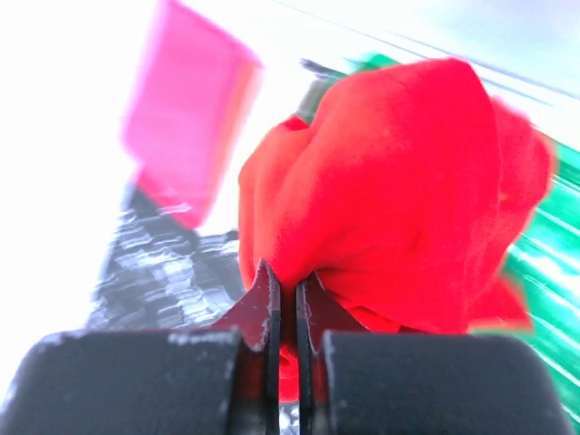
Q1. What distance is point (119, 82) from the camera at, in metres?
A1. 0.515 metres.

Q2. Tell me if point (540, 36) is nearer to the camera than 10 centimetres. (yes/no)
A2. No.

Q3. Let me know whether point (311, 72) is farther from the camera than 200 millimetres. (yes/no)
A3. Yes.

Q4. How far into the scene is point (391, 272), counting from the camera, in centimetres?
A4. 13.3 centimetres.

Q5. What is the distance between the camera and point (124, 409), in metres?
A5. 0.030 metres.

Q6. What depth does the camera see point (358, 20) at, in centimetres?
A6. 39.2 centimetres.

